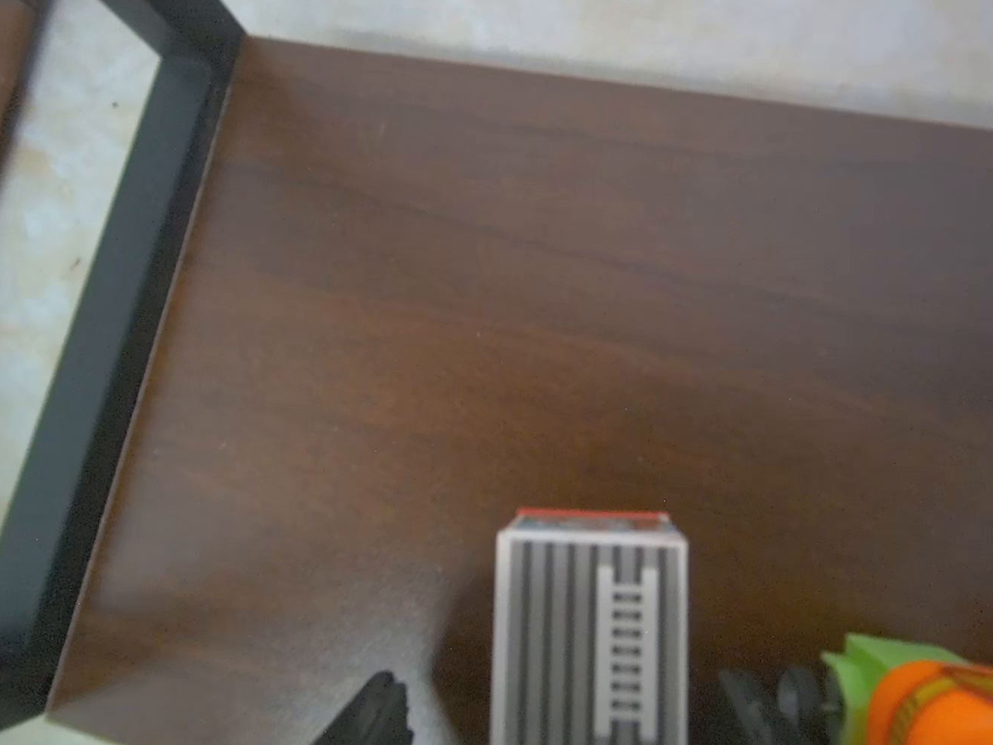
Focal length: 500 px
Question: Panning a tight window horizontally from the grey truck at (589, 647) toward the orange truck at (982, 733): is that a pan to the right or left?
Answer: Right.

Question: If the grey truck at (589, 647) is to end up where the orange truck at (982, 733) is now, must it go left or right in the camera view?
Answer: Right.

